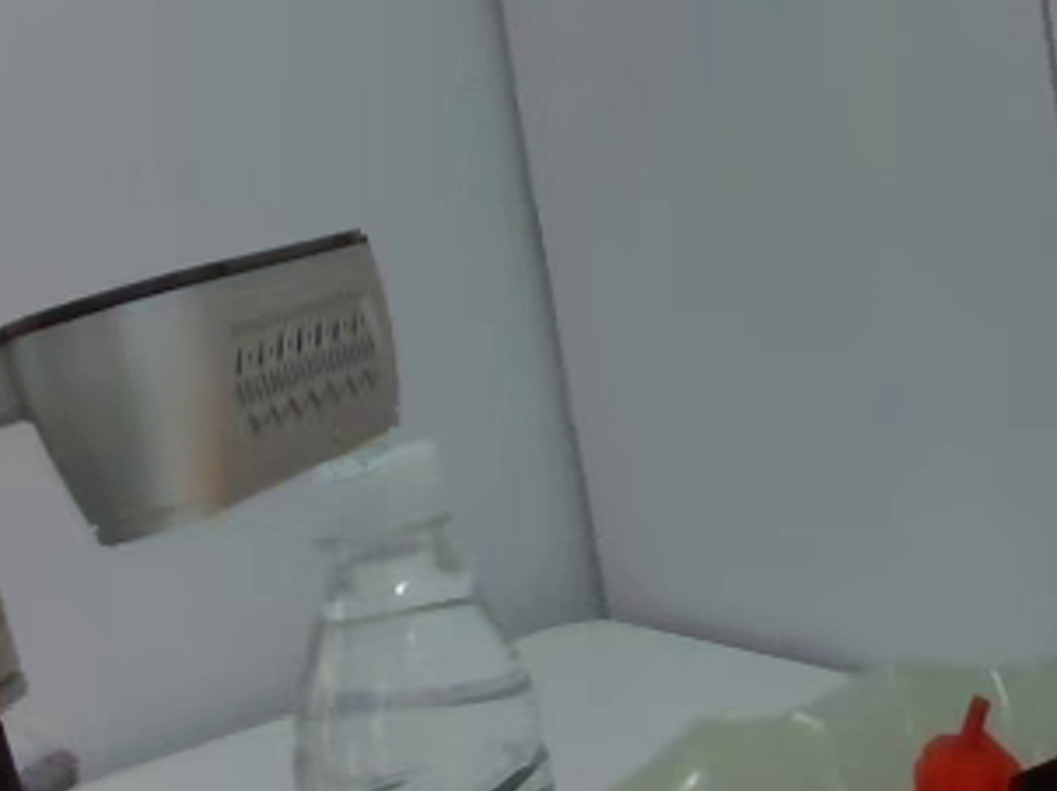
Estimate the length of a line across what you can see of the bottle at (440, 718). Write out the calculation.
Physical span ≈ 5.5 cm
Endpoints: (297, 739), (532, 705)
Span in the image = sqrt((532 - 297)^2 + (739 - 705)^2) = 237 px
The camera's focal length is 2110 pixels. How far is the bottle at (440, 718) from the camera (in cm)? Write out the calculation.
Depth = focal length * physical span / span in the image = 2110 * 5.5 / 237 = 49.0 cm
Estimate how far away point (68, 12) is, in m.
0.934
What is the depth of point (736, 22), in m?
0.884
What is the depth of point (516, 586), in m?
1.050
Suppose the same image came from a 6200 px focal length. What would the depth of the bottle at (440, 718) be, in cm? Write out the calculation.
Depth = focal length * physical span / span in the image = 6200 * 5.5 / 237 = 143.9 cm
